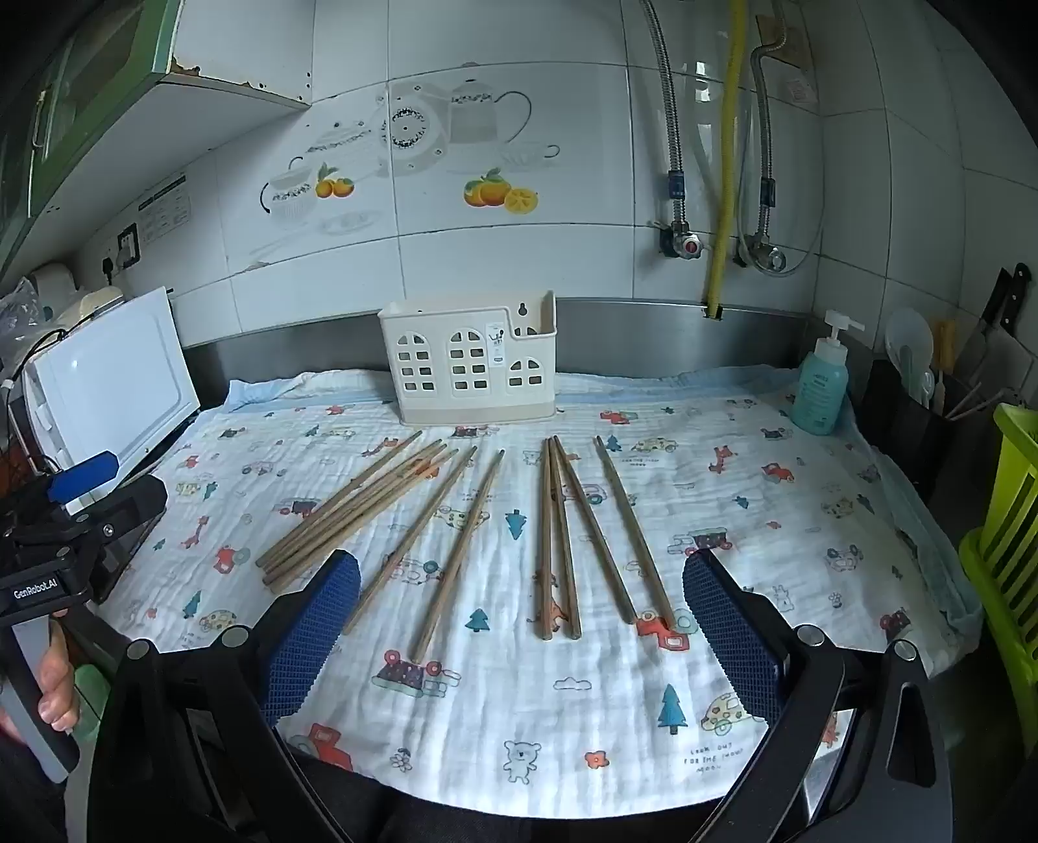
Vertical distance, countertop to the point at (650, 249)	18.5 cm
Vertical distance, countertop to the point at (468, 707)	0.0 cm
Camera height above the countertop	23.9 cm
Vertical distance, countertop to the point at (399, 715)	0.0 cm
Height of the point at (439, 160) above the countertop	32.4 cm
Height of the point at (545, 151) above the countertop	32.4 cm
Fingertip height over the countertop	13.8 cm
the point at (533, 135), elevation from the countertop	35.0 cm
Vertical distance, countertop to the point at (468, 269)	15.8 cm
